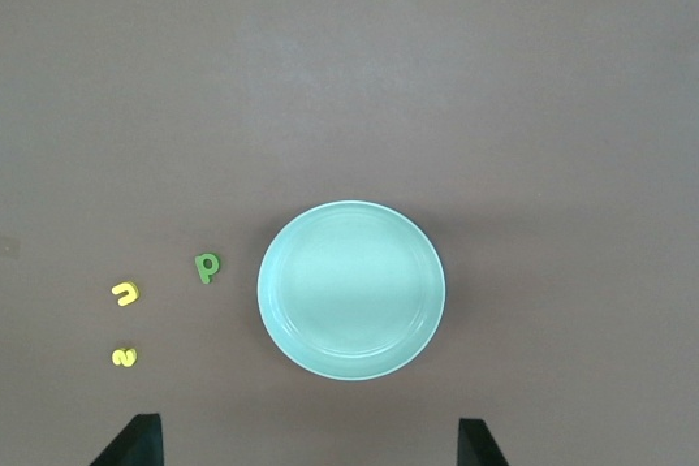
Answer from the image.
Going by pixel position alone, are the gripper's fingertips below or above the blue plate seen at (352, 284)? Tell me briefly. In the image, the gripper's fingertips are below the blue plate seen at (352, 284).
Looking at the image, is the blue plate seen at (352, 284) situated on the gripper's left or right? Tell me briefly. Right, judging by the image.
